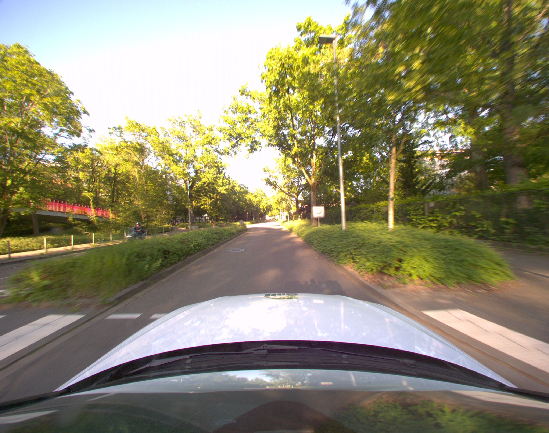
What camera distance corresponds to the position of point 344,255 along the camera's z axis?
251 inches

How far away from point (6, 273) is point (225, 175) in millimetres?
40415

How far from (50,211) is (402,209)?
26.8m

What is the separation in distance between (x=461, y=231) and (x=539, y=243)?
96.2 inches

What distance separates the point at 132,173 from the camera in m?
33.6

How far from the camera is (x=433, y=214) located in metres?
9.51

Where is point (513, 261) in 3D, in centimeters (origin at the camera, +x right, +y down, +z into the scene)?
(600, 117, 524)

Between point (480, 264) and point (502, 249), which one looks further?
point (502, 249)

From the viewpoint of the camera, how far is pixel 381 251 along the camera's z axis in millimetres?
4757

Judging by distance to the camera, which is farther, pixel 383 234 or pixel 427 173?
pixel 427 173

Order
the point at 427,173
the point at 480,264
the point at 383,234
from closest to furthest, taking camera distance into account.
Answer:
the point at 480,264, the point at 383,234, the point at 427,173

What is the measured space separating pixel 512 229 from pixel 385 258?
533cm

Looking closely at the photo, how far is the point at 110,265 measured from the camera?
4265 millimetres

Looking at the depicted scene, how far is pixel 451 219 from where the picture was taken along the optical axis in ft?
32.4

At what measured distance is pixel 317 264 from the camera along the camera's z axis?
6.74 m

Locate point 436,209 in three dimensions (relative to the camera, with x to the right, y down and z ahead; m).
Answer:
(7.11, -0.25, 9.23)

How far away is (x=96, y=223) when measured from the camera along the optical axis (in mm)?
21739

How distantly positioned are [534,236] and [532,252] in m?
0.45

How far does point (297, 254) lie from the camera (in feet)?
28.1

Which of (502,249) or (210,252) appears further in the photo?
(210,252)

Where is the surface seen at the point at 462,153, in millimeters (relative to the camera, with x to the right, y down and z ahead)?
(7797, -2611, 8722)

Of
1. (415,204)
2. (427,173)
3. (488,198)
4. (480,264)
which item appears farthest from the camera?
(427,173)

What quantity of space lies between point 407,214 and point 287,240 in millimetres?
7257
